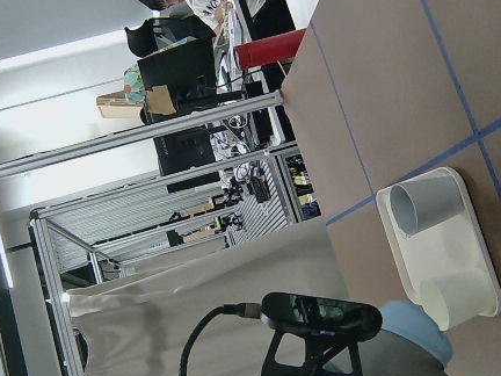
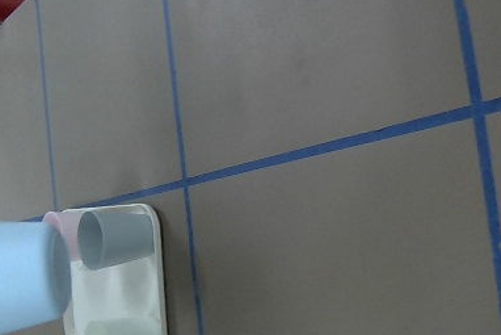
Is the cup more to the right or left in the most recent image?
left
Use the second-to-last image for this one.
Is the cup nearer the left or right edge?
right
